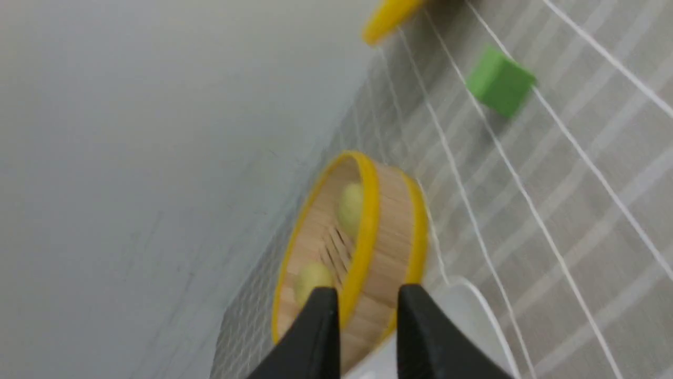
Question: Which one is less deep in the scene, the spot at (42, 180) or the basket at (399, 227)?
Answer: basket at (399, 227)

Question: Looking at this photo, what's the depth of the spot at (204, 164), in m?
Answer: 0.886

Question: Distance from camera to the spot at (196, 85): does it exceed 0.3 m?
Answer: Yes

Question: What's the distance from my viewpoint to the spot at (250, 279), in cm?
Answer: 100.7

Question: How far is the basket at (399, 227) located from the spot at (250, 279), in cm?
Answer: 63.7

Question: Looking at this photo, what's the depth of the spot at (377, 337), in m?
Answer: 0.436

